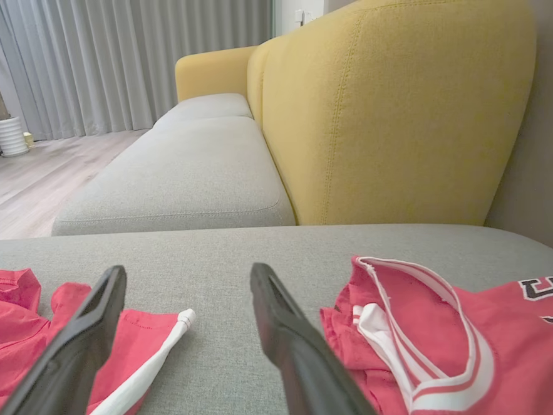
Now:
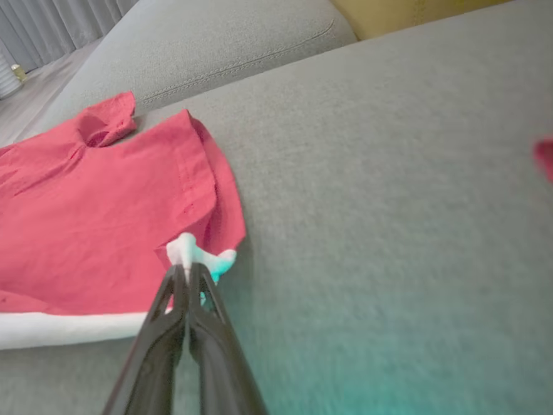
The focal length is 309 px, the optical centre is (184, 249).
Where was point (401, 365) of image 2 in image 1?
[247, 382]
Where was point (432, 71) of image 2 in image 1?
[301, 263]
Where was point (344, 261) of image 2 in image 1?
[237, 342]
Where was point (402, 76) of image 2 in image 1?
[288, 261]
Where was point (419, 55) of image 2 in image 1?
[300, 251]
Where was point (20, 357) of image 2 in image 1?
hidden
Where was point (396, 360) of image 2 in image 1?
[246, 380]
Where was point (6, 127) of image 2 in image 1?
[4, 184]
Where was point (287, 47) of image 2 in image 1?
[247, 211]
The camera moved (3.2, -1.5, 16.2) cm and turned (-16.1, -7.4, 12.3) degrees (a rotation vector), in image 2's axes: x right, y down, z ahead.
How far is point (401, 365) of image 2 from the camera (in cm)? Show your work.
Match in image 1: (247, 382)
Lens distortion: small
Corrected for the turn = (247, 382) rotated by (16.1, 7.4, -12.3) degrees = (301, 272)
Parallax in x = 301 - 401 = -100 px
Pixels from centre = 301 - 184 = 117 px
Depth = (focal length * move right - pixels from centre * move ahead) / parallax = (309 * 3.2 - 117 * 16.2) / (-100) = (988.8 - 1895.4) / (-100) = -906.6 / (-100) = 9.1 cm
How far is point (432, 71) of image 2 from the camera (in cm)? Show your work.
Match in image 1: (301, 263)
Lens distortion: too large to triangulate
Depth by eye: about 17.0 cm
